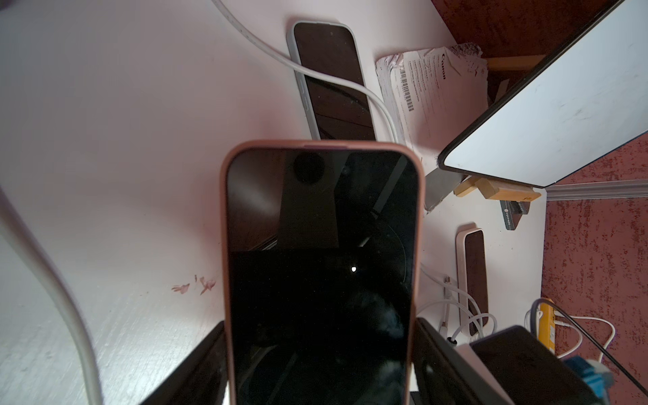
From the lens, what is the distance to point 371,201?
0.08 m

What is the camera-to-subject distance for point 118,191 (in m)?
0.13

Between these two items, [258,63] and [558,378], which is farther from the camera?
[258,63]

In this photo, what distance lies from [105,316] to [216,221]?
0.235 feet

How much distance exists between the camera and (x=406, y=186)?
3.07 inches

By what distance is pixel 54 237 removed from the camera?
114 millimetres

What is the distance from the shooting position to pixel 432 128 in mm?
297

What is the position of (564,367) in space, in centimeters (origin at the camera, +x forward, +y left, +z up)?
(8.3, -8.9, -5.7)

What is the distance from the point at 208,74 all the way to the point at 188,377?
16.8 cm

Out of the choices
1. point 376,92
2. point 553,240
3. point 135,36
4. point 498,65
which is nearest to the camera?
point 135,36

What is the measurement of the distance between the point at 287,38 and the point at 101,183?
0.557 feet

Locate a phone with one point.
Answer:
(321, 263)

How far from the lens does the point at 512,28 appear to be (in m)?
0.36

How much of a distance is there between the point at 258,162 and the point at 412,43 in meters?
0.32

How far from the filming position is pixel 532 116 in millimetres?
210

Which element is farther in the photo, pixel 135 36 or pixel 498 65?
pixel 498 65

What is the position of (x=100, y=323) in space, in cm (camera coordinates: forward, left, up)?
(12.0, 11.7, -6.1)

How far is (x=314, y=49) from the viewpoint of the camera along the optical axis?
0.665 feet
